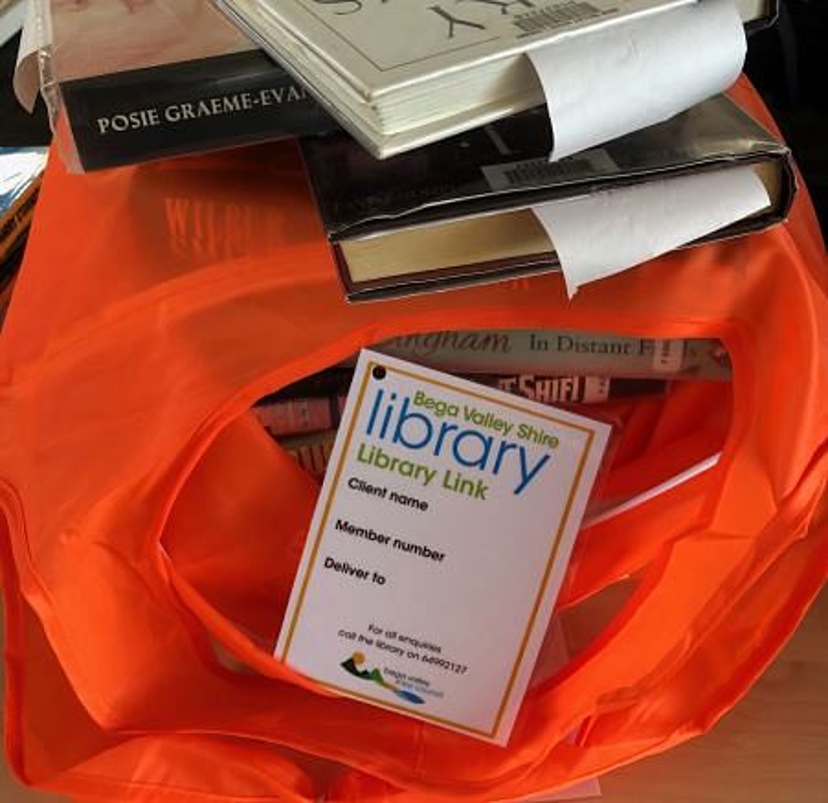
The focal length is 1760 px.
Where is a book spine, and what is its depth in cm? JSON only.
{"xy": [335, 405], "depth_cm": 72.9}
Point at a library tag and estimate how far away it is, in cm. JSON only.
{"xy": [437, 546], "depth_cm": 70.7}
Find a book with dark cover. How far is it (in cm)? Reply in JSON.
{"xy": [502, 188], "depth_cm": 60.9}
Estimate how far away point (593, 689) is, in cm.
73.6
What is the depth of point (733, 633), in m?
0.744
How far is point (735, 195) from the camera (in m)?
0.621
